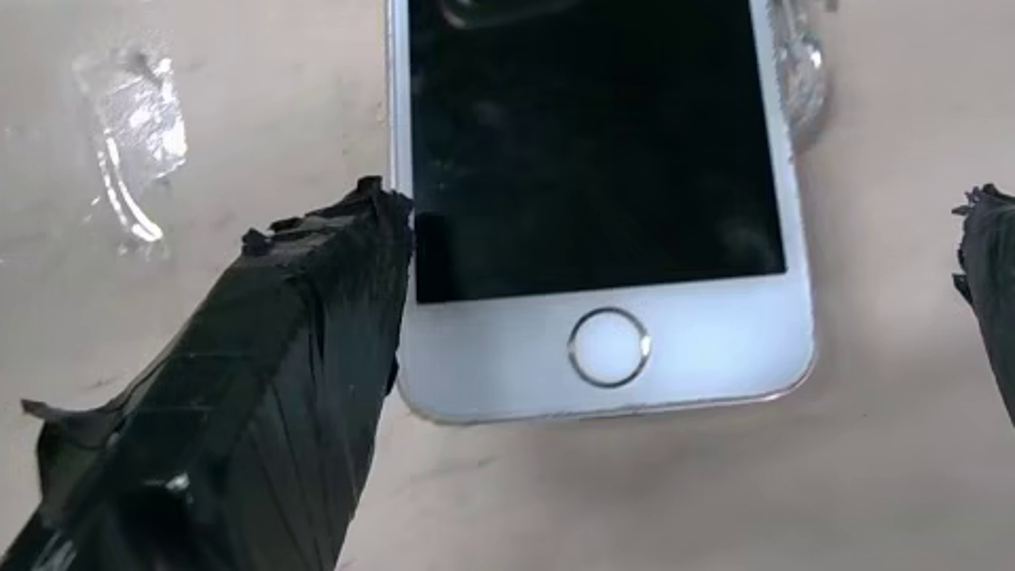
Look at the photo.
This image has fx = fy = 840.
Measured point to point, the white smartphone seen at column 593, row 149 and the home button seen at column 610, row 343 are 1 inch apart.
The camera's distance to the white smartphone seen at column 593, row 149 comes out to 5 inches.
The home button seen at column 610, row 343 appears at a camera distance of 5 inches.
